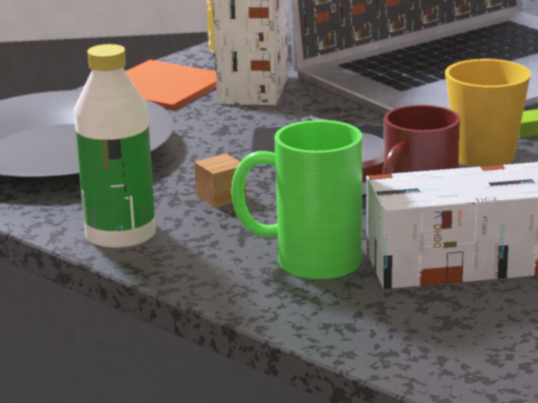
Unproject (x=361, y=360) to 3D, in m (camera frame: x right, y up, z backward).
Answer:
(0.066, -0.115, -1.013)

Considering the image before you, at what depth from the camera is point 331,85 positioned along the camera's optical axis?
1.526 meters

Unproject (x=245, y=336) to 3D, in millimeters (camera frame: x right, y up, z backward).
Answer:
(-18, -101, -1056)

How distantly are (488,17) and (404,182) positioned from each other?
0.646 meters

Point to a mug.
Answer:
(312, 198)

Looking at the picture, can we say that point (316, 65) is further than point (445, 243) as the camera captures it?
Yes

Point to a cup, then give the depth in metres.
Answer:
(487,108), 1.294 metres

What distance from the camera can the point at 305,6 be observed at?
1.560m

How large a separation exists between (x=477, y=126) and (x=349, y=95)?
22.9 centimetres

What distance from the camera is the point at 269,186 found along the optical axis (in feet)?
4.277

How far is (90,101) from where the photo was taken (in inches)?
45.41

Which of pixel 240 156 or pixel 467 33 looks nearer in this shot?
pixel 240 156

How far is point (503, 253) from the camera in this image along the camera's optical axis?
1.113 metres

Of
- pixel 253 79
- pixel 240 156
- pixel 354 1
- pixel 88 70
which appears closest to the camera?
pixel 240 156

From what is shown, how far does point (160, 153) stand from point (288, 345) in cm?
40.2

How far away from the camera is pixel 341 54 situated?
1603mm

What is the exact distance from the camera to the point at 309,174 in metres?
1.095

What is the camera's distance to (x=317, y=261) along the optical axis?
3.692 ft

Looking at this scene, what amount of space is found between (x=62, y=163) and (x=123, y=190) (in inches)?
7.96
